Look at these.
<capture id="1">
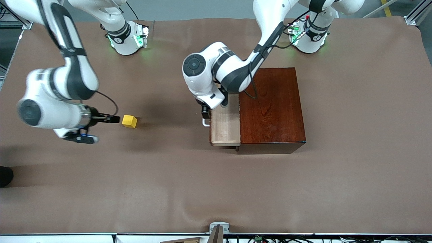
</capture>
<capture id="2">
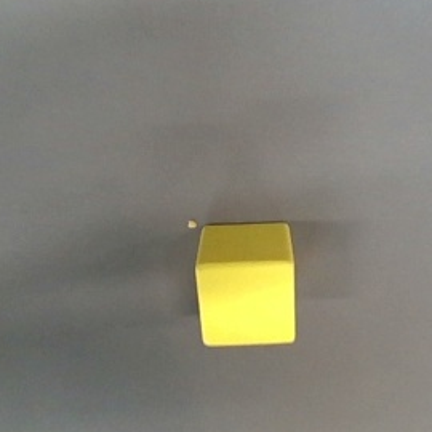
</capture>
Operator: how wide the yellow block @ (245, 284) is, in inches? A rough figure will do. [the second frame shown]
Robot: 2
